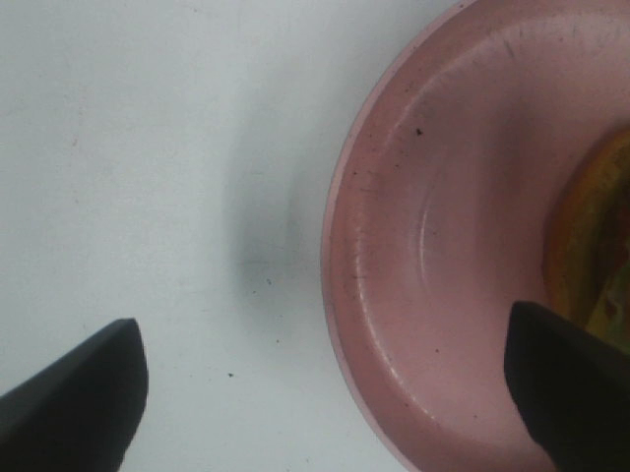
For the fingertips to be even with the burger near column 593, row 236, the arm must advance 6.7cm.
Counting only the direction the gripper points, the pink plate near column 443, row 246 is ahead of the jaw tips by 7.2cm.
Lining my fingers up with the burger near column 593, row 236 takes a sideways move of 10.5cm to the right.
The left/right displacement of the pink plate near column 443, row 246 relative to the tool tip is 5.1cm to the right.
